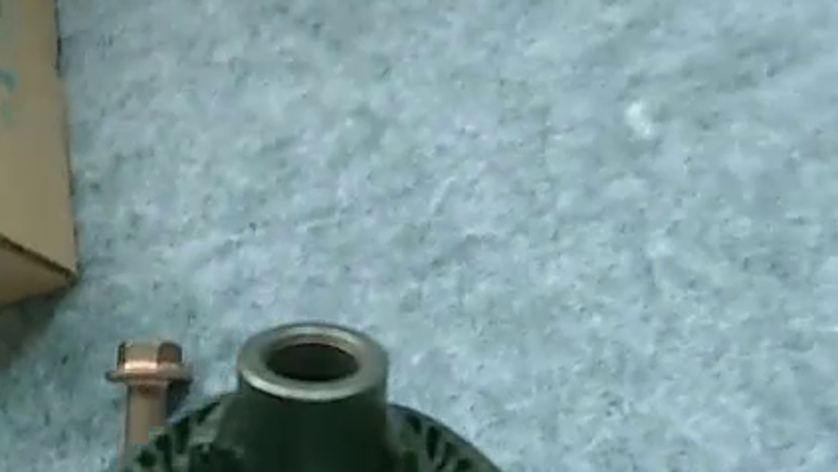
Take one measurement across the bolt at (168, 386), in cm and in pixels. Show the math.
Physical span ≈ 1.6 cm
Endpoints: (127, 396), (191, 382)
Span in pixels = sqrt((191 - 127)^2 + (396 - 382)^2) = 66 px
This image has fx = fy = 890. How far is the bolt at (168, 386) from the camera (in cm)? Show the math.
Distance = focal length * physical span / span in pixels = 890 * 1.6 / 66 = 21.6 cm
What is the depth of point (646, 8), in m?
0.21
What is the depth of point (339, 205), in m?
0.22
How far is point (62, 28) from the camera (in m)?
0.27
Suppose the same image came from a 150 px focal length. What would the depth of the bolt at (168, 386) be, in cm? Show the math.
Distance = focal length * physical span / span in pixels = 150 * 1.6 / 66 = 3.6 cm
